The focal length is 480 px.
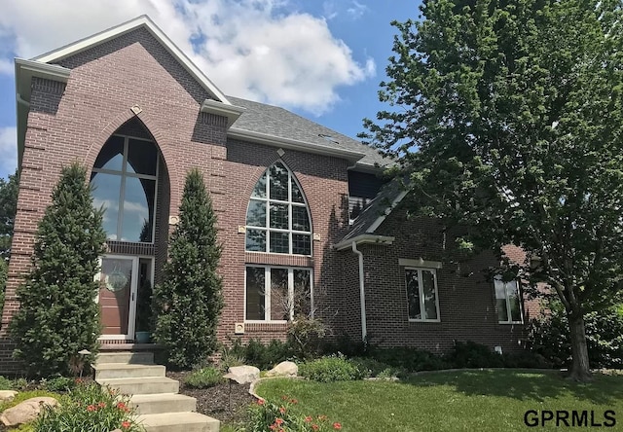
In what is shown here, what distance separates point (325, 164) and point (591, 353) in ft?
35.0

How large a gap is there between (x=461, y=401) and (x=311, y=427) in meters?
4.43

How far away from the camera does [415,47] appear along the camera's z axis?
46.1ft

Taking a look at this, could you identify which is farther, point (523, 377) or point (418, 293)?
point (418, 293)

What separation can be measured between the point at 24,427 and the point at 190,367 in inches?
185

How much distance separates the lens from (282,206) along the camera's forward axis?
15.6 metres

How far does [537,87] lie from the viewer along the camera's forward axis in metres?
11.0

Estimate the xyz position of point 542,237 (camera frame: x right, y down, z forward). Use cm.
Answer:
(597, 57, 1245)

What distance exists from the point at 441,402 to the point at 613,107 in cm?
758

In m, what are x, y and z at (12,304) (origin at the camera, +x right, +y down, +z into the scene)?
(-6.51, 1.92, 10.50)

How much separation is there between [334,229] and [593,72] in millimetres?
8503

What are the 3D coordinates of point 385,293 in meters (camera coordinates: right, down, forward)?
(2.30, 2.39, 14.93)

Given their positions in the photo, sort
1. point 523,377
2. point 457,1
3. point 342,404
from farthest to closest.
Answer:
point 457,1
point 523,377
point 342,404

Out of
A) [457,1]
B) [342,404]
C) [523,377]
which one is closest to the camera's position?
[342,404]

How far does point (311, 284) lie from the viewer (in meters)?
15.1

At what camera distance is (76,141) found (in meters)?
11.9

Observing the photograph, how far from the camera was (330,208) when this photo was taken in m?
16.3

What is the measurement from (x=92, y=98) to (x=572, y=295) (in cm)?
1330

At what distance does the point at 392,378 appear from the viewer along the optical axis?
1137 cm

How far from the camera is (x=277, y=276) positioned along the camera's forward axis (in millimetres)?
14945

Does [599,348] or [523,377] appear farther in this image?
[599,348]

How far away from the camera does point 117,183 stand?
1341 cm

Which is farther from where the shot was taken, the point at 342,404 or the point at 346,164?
the point at 346,164
